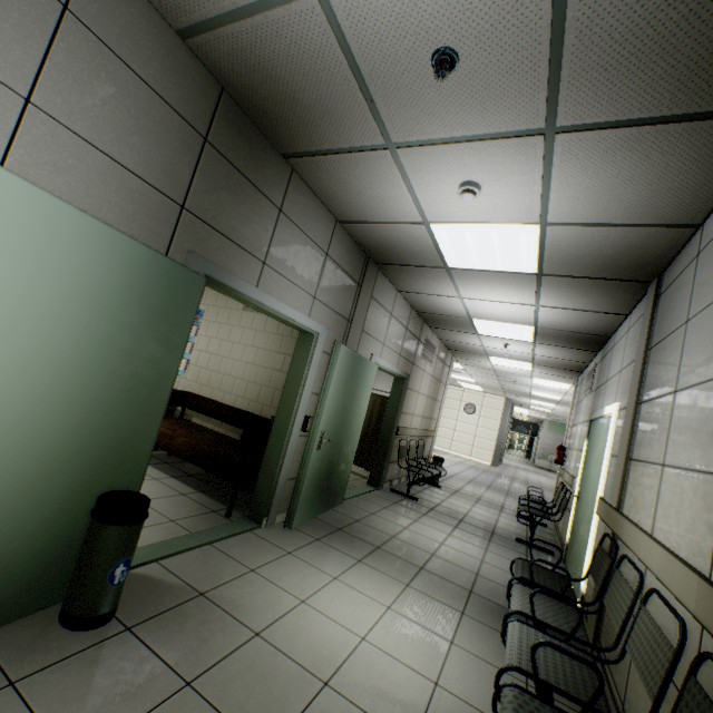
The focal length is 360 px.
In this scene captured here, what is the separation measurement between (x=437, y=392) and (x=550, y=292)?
520 cm

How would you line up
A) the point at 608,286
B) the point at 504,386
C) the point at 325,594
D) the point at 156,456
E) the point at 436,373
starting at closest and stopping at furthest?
1. the point at 325,594
2. the point at 608,286
3. the point at 156,456
4. the point at 436,373
5. the point at 504,386

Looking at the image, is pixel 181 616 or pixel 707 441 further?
pixel 181 616

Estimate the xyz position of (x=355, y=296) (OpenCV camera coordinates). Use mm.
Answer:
(-7, -754, 4508)

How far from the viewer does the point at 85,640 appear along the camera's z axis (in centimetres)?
181

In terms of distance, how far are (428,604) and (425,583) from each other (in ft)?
1.20

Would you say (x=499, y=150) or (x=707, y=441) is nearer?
(x=707, y=441)

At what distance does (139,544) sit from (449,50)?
3.79 m

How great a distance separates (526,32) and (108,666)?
3507 millimetres

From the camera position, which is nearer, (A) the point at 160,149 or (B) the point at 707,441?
(B) the point at 707,441

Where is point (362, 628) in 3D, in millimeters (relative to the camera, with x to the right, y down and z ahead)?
(42, 1889, 2473)

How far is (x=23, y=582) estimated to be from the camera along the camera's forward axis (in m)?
1.78

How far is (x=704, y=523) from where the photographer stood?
1665mm

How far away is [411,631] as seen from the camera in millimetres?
2594

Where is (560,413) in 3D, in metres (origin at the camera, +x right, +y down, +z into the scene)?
(10.29, 2.89, 17.94)

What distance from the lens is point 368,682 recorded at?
6.63ft

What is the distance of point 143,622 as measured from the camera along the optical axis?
79.6 inches

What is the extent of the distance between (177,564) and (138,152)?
2.78 meters

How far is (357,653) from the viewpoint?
7.30ft

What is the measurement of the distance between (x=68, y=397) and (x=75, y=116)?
1382 millimetres

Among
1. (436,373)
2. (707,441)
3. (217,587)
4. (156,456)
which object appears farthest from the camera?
(436,373)

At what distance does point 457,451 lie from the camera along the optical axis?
1759cm

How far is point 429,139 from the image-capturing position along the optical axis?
2373 mm
